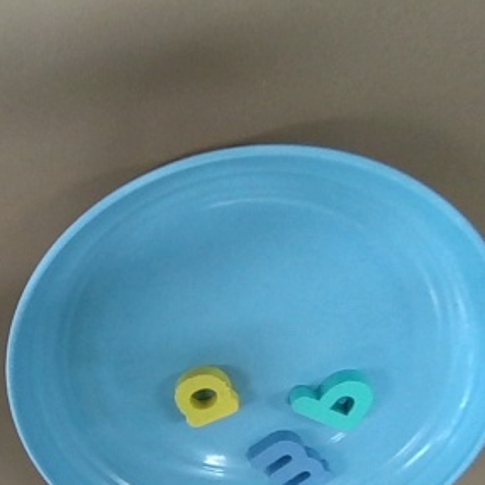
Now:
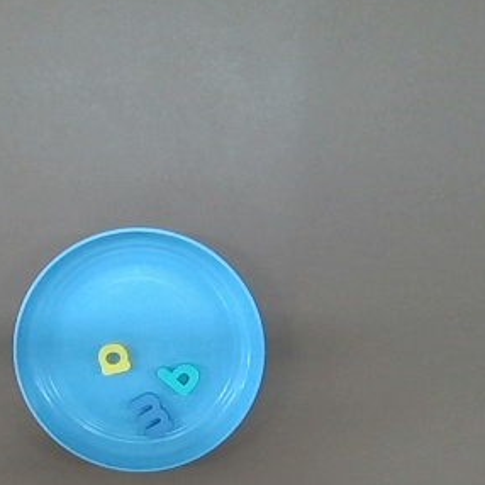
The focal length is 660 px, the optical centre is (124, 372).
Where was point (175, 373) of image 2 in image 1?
[327, 400]
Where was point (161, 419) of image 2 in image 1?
[312, 472]
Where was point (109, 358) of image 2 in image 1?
[196, 399]
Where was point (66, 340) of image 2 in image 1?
[109, 377]
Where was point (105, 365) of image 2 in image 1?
[192, 412]
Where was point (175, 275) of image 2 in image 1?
[302, 218]
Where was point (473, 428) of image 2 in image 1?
out of view
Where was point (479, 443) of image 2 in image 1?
out of view
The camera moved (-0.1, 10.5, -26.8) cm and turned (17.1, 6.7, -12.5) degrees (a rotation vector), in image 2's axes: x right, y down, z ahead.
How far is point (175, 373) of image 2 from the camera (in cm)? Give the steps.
In image 1: (327, 400)
Lens distortion: small
Corrected for the turn = (327, 400) rotated by (-17.1, -6.7, 12.5) degrees = (223, 639)
Parallax in y = 639 - 373 = 266 px
Pixels from centre = 639 - 372 = 267 px
Depth = (focal length * move down - pixels from centre * move ahead) / parallax = (660 * 10.5 - 267 * (-26.8)) / 266 = (6930 - (-7155.6)) / 266 = 14085.6 / 266 = 53.0 cm
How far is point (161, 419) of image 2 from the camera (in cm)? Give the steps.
In image 1: (312, 472)
Lens distortion: small
Corrected for the turn = (312, 472) rotated by (-17.1, -6.7, 12.5) degrees = (196, 718)
Parallax in y = 718 - 419 = 299 px
Pixels from centre = 718 - 372 = 346 px
Depth = (focal length * move down - pixels from centre * move ahead) / parallax = (660 * 10.5 - 346 * (-26.8)) / 299 = (6930 - (-9272.8)) / 299 = 16202.8 / 299 = 54.2 cm
